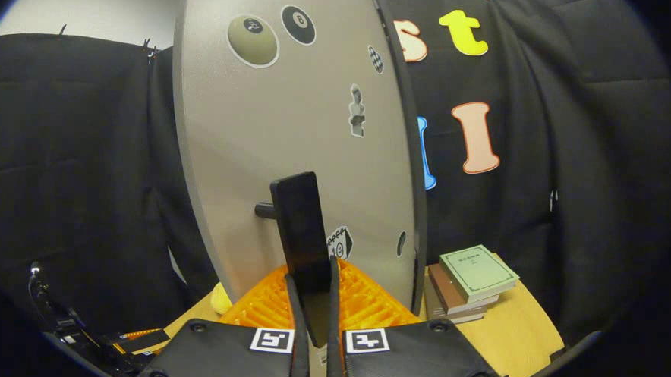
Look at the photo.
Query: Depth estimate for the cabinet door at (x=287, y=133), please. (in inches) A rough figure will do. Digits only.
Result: 6
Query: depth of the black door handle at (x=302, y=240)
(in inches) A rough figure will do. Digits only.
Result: 5
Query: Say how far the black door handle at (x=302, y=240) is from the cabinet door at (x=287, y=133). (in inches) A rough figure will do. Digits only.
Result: 3
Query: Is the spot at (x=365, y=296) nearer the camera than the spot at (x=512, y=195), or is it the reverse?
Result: spot at (x=365, y=296)
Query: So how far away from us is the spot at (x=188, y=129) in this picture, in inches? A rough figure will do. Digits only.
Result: 4
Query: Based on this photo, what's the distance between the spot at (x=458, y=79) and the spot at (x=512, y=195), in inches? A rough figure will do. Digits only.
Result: 23
